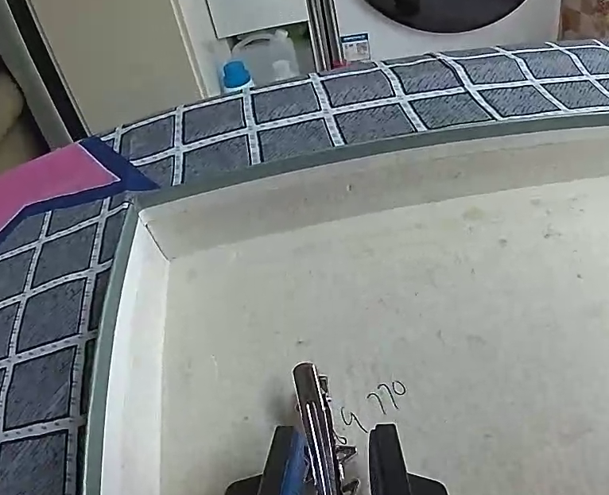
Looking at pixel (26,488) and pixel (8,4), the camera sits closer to pixel (26,488).
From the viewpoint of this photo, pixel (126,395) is 5.5 in away.
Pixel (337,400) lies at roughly 5.8 in from the camera.
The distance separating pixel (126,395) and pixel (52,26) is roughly 33.9 in.
